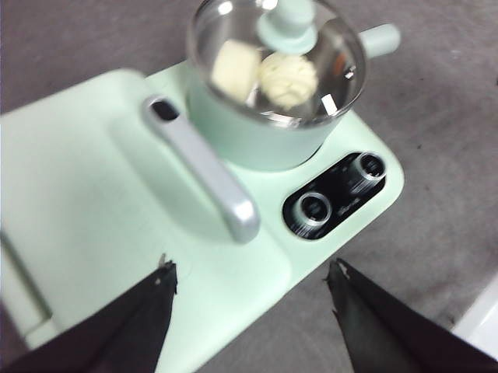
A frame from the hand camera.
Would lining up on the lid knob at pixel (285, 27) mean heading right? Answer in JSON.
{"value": true}

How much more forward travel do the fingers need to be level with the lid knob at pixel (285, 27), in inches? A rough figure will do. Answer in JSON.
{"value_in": 7}

